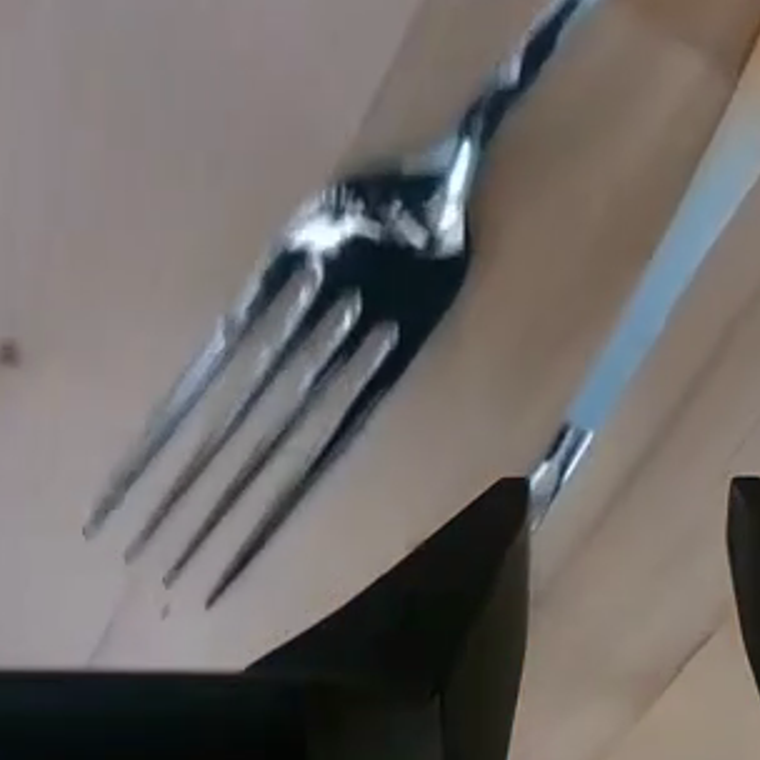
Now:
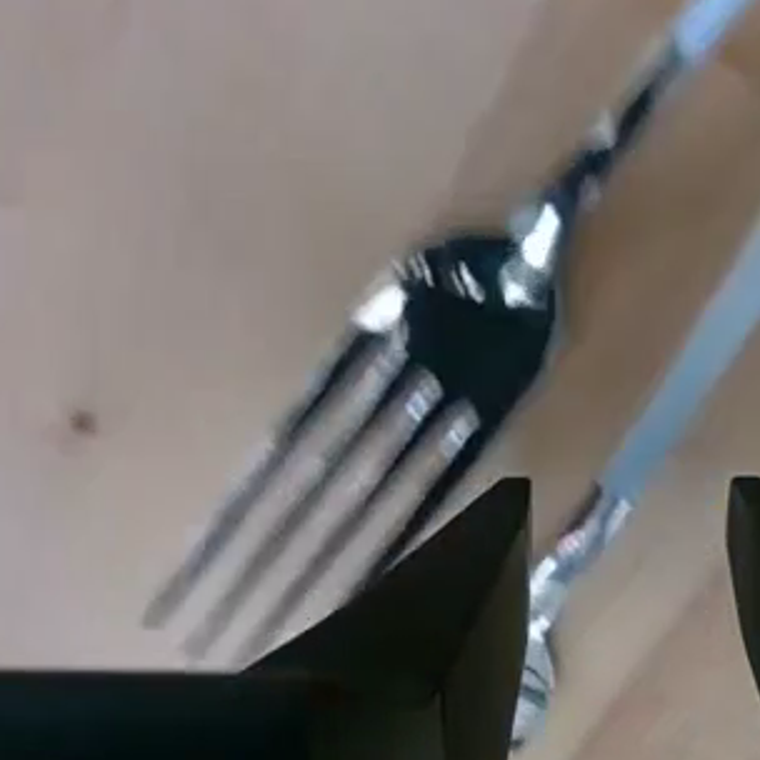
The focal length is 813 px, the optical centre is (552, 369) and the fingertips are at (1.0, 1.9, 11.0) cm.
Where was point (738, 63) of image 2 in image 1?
[633, 0]
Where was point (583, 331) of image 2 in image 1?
[497, 253]
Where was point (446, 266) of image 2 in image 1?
[365, 191]
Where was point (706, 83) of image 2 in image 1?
[602, 21]
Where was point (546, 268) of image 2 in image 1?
[462, 195]
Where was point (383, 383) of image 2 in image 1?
[311, 298]
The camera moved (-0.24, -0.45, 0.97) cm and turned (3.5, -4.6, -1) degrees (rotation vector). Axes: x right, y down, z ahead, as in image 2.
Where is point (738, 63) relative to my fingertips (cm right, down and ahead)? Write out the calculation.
In image 1: (633, 0)
Lens distortion: small
With the camera's turn undone = (633, 0) rotated by (-3.5, 4.6, 1) degrees = (703, 57)
Shift in x = 703 - 738 = -35 px
Pixels from centre = 703 - 552 = 151 px
Depth = (focal length * move right - pixels from centre * move ahead) / shift = (813 * (-0.24) - 151 * 0.97) / (-35) = (-195.12 - 146.47) / (-35) = -341.59 / (-35) = 9.8 cm
Right of the camera = (x - centre x) * depth / focal length = (738 - 552) * 9.8 / 813 = 2.2 cm
Down from the camera = (y - centre y) * depth / focal length = (63 - 369) * 9.8 / 813 = -3.7 cm
From the fingertips = (right, down, depth) - fingertips = (2.2, -3.7, 9.8) - (1.0, 1.9, 11.0) = (1.2, -5.6, -1.2) cm
Between the fingers? no
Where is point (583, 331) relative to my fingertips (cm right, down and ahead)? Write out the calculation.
In image 1: (497, 253)
Lens distortion: small
With the camera's turn undone = (497, 253) rotated by (-3.5, 4.6, 1) degrees = (564, 303)
Shift in y = 303 - 331 = -28 px
Pixels from centre = 303 - 369 = -66 px
Depth = (focal length * move down - pixels from centre * move ahead) / shift = (813 * (-0.45) - (-66) * 0.97) / (-28) = (-365.85 - (-64.02)) / (-28) = -301.83 / (-28) = 10.8 cm
Right of the camera = (x - centre x) * depth / focal length = (583 - 552) * 10.8 / 813 = 0.4 cm
Down from the camera = (y - centre y) * depth / focal length = (331 - 369) * 10.8 / 813 = -0.5 cm
From the fingertips = (right, down, depth) - fingertips = (0.4, -0.5, 10.8) - (1.0, 1.9, 11.0) = (-0.6, -2.4, -0.2) cm
Between the fingers? no
